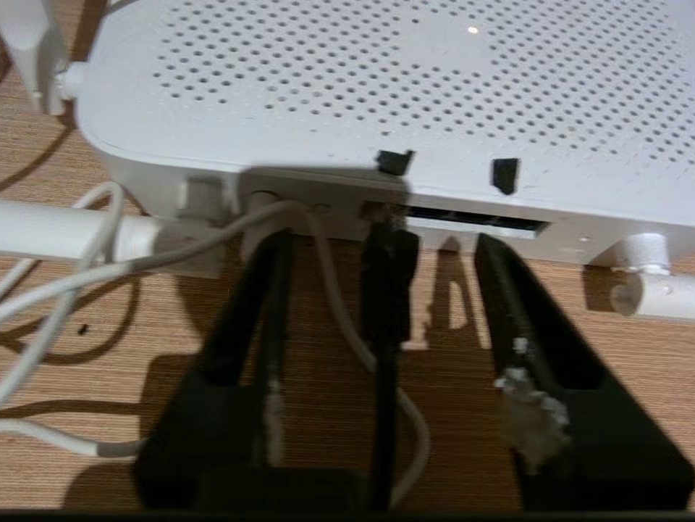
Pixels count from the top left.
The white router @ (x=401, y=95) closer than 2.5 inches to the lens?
Nope
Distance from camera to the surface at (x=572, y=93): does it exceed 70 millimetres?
Yep
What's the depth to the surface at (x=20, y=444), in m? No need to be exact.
From the viewpoint of this photo, the surface at (x=20, y=444) is 0.12 metres away.
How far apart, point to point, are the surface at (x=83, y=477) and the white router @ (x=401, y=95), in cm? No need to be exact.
The distance from the surface at (x=83, y=477) to the white router @ (x=401, y=95) is 14 centimetres.
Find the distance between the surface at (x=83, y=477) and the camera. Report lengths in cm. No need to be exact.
Along the camera's viewing axis, the surface at (x=83, y=477) is 12 centimetres out.
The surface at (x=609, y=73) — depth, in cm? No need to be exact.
The distance from the camera to the surface at (x=609, y=73) is 15 centimetres.
